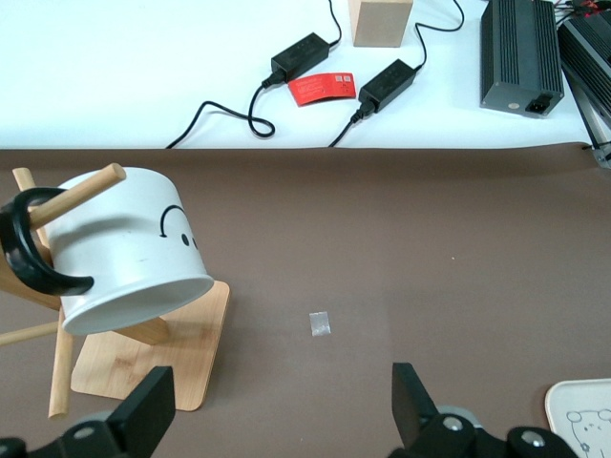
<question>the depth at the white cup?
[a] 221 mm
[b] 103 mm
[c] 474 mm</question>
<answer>[a] 221 mm</answer>
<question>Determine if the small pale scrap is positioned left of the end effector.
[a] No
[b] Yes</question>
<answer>[a] No</answer>
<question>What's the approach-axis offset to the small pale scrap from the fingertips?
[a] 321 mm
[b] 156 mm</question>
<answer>[a] 321 mm</answer>
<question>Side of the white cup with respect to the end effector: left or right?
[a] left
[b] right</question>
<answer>[a] left</answer>
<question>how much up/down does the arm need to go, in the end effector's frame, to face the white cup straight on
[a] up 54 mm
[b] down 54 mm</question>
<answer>[a] up 54 mm</answer>
